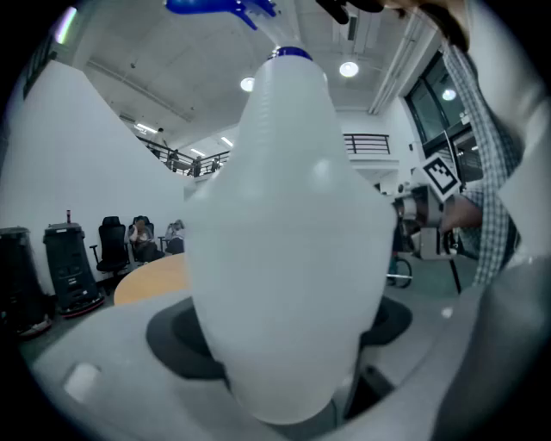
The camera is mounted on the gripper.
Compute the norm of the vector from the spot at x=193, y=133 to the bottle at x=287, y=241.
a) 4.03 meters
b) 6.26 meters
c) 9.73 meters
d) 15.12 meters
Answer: b)
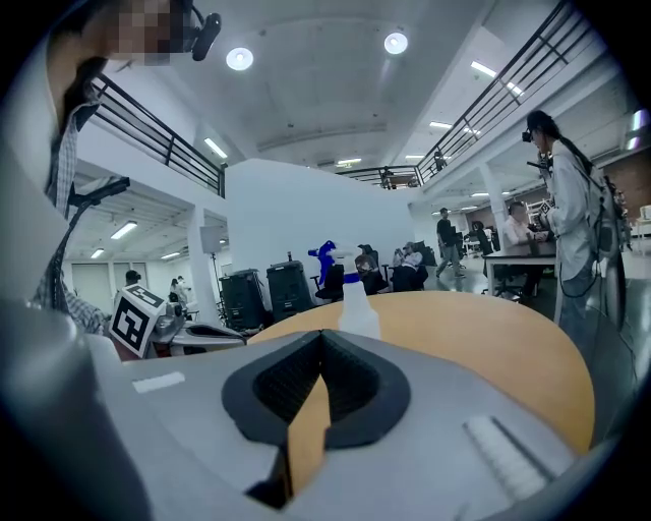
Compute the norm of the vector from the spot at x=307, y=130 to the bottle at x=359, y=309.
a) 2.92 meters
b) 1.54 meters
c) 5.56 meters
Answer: c)
